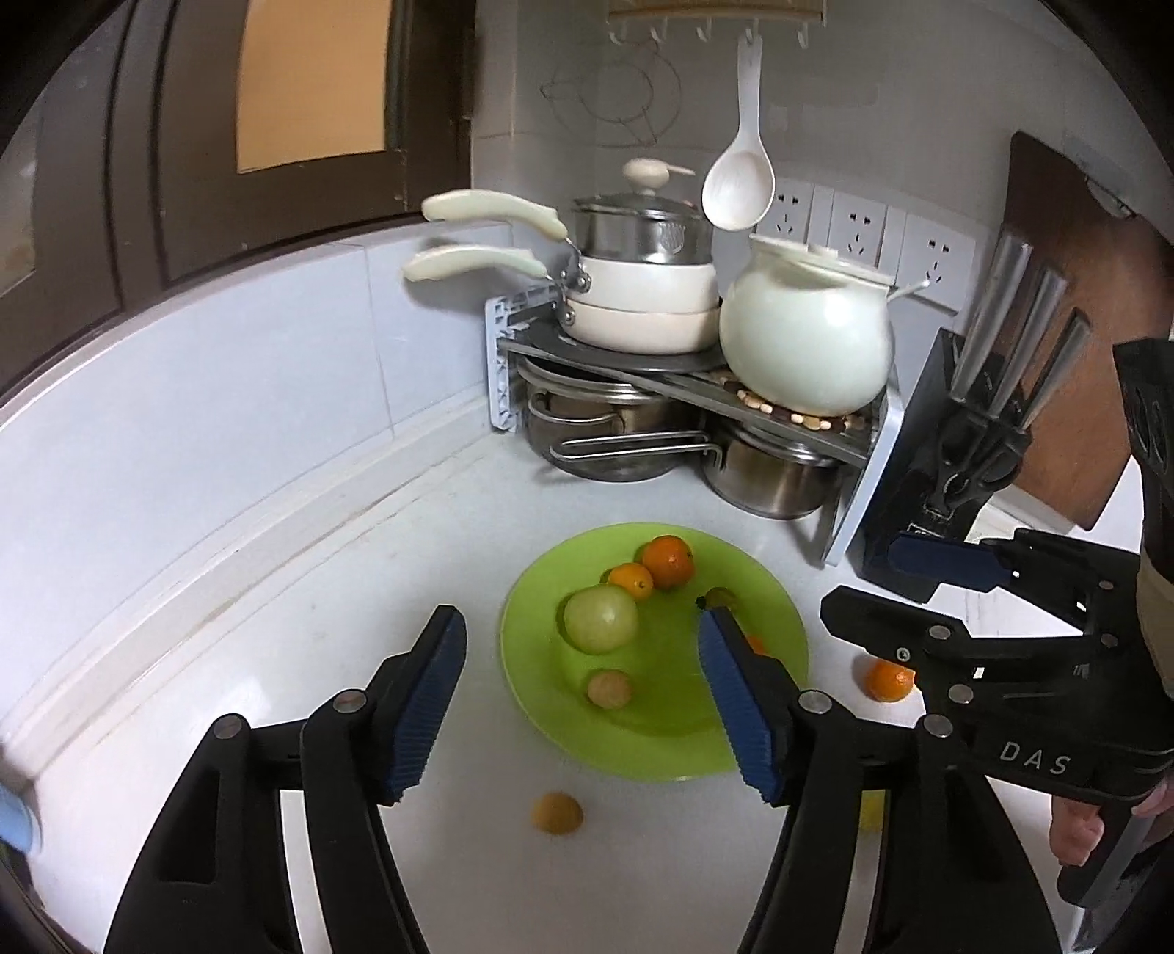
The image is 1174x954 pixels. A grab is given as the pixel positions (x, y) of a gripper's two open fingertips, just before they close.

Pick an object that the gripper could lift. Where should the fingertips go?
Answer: [[514, 818], [601, 815]]

